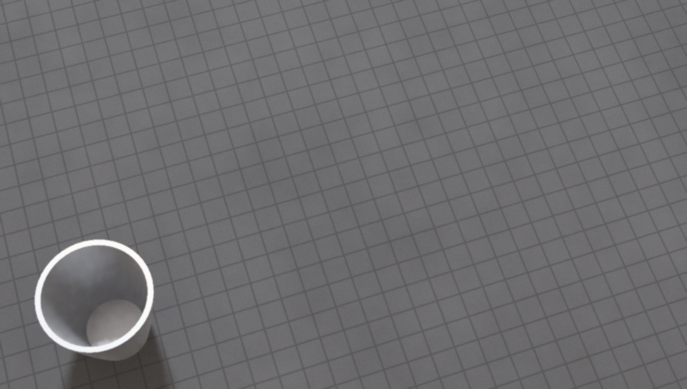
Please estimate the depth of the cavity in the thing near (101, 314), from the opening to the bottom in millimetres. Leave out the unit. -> 50
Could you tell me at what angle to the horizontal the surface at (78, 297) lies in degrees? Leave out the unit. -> 80
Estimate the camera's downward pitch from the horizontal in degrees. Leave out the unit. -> 67
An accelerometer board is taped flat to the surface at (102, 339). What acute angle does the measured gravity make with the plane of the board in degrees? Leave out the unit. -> 90
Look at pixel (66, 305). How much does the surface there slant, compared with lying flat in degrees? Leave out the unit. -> 80
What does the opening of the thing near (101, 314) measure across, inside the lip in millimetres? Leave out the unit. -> 43
